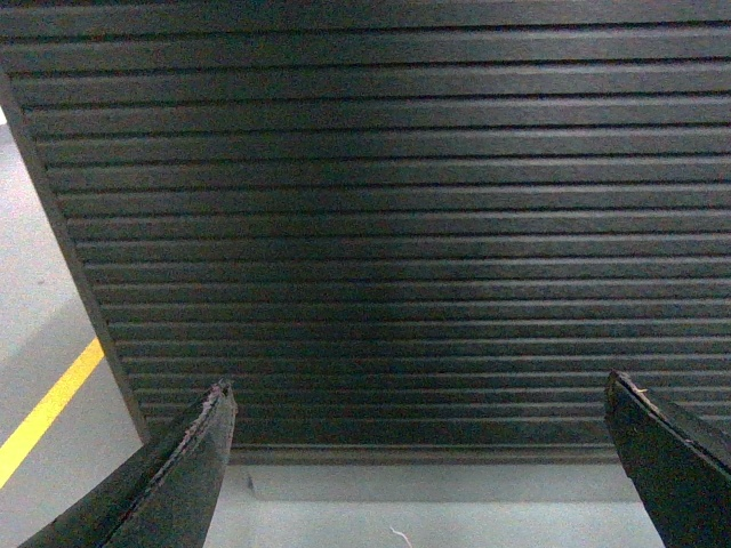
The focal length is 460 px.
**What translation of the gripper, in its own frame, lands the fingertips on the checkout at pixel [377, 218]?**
left 0.005 m / down 0.077 m / forward 0.282 m

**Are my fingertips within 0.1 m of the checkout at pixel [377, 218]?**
no

